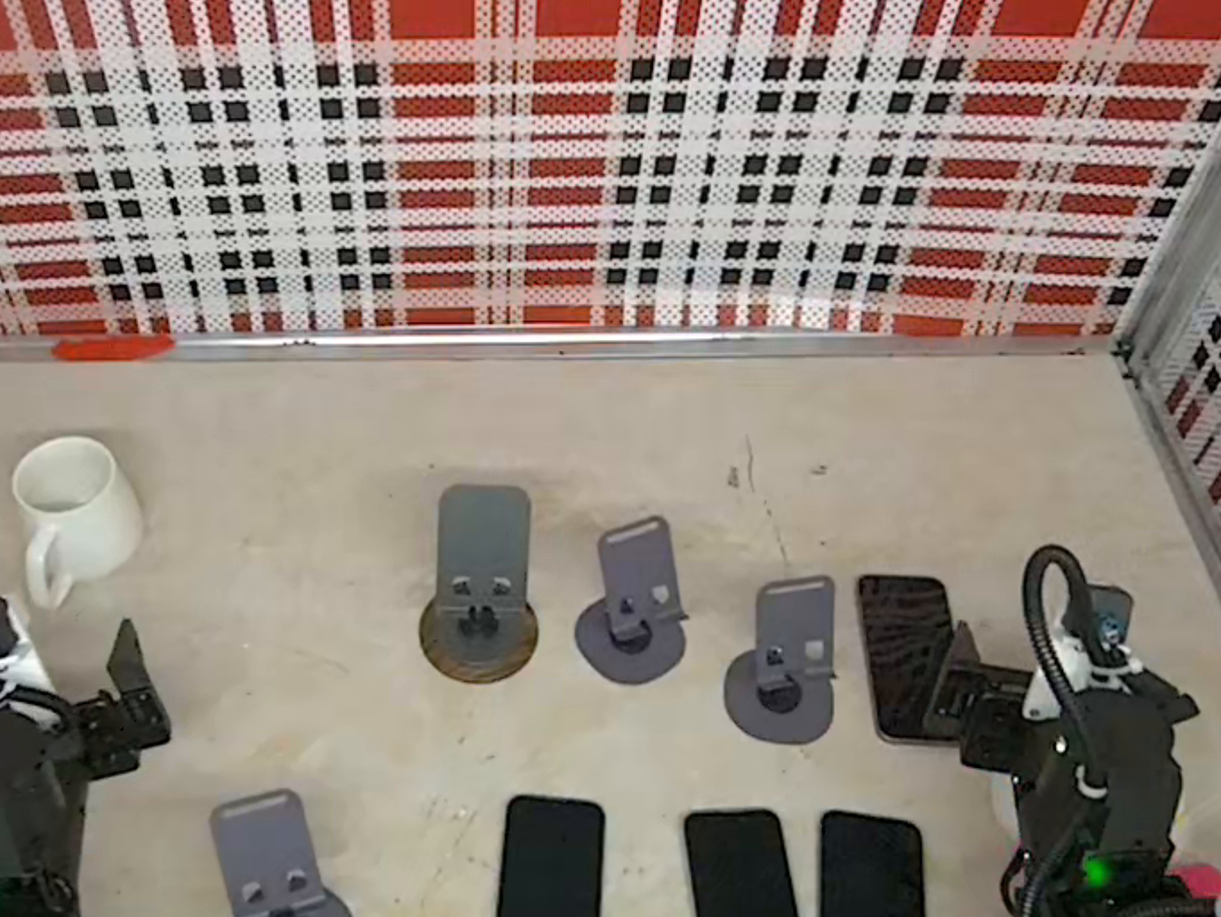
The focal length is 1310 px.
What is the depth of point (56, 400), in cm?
120.8
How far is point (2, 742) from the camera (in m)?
0.694
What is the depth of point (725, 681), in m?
1.006
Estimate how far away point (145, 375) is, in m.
1.236
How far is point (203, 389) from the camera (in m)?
1.221
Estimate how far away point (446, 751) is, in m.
0.971
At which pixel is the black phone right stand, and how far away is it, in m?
(872, 903), 0.889 m
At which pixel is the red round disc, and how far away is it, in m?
(88, 350), 1.298 m
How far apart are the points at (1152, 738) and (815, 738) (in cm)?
30.4
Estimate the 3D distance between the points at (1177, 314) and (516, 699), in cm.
71.7
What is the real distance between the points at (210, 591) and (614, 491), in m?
0.351
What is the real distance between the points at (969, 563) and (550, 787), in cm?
40.6
